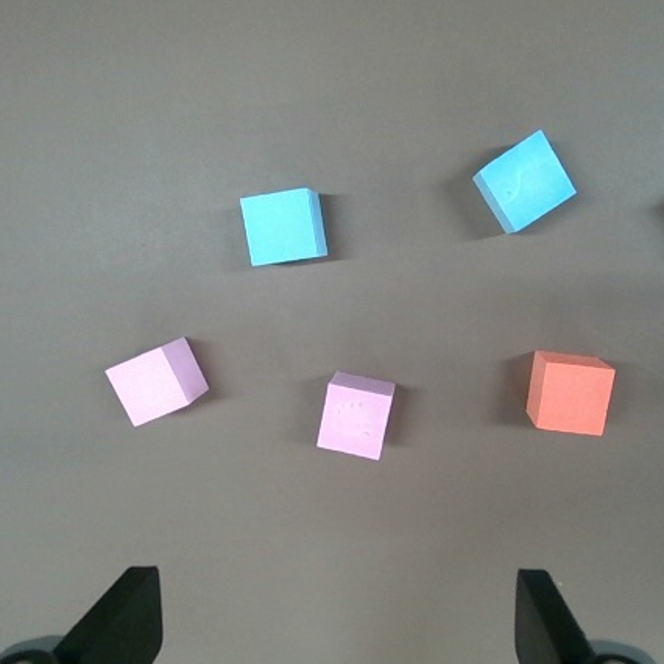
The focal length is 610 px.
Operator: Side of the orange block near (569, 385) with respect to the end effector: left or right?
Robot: Right
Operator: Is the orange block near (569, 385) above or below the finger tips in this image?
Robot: Above
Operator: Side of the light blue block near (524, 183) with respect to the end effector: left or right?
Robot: Right
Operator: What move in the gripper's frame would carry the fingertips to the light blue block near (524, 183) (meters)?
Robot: 0.134 m right / 0.193 m up / 0.357 m forward
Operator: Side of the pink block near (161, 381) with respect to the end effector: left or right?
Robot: Left
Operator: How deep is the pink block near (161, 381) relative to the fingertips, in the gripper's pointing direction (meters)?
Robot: Around 0.401 m
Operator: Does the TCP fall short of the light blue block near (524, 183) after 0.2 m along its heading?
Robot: Yes
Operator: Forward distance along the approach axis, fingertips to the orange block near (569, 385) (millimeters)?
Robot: Around 373 mm
